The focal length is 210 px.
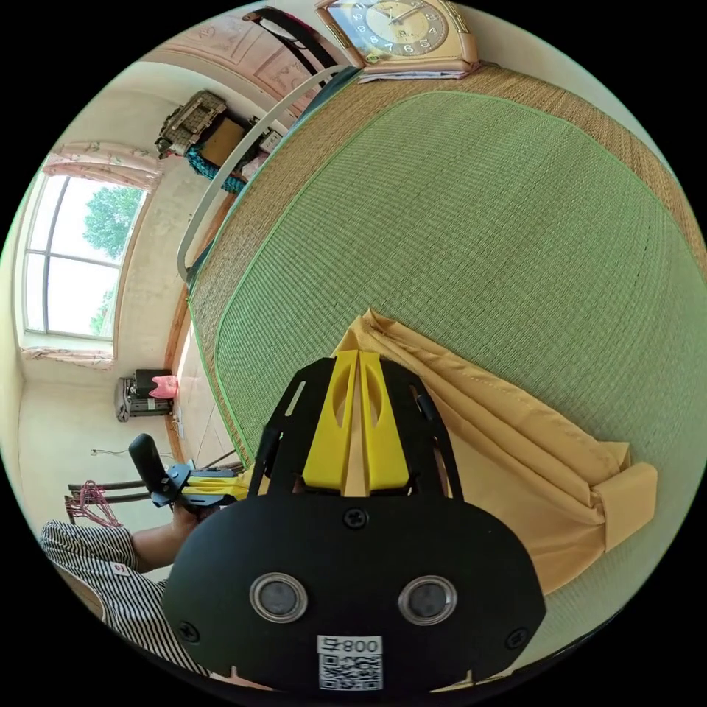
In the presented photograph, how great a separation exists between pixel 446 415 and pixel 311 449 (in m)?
0.119

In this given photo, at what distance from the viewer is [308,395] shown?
88 mm

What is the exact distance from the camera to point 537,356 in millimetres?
127

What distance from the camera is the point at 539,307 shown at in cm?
12.7

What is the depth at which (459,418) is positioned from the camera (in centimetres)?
14.3

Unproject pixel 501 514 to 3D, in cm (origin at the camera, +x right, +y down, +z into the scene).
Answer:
(11.6, 12.4, 11.3)

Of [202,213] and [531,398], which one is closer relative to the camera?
[531,398]

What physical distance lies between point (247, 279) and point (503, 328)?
396mm

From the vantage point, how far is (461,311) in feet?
0.522

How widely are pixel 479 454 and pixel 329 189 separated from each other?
0.381m

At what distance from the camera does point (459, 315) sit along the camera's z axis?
15.9cm

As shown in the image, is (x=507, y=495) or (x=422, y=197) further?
(x=422, y=197)

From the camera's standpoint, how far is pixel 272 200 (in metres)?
0.337

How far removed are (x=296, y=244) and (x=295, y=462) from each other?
30.4 centimetres

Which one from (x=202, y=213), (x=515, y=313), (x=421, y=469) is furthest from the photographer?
(x=202, y=213)

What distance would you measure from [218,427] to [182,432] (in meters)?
1.453

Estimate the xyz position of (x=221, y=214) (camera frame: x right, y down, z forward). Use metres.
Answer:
(-1.575, -1.676, 1.737)

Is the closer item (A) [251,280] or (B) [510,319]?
(B) [510,319]

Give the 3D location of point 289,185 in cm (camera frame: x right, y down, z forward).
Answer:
(-13.7, -35.0, 31.6)

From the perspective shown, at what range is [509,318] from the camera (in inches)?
5.54

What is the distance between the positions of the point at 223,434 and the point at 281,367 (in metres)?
1.713

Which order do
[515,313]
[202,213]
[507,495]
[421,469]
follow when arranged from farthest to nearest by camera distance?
[202,213], [515,313], [507,495], [421,469]

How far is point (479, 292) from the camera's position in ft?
0.502
